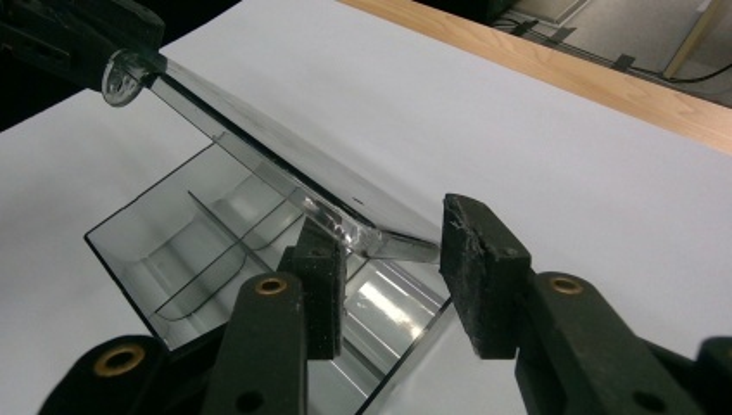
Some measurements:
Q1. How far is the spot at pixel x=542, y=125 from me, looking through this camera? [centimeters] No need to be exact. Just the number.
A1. 29

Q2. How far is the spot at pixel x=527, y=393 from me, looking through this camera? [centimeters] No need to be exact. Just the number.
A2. 7

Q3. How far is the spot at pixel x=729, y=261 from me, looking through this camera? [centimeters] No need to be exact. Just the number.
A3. 21

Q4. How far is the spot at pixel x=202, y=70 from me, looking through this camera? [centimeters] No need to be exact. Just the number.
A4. 38

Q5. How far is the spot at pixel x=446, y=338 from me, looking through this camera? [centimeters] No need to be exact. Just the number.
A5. 20

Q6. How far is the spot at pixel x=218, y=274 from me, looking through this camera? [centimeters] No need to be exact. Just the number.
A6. 24

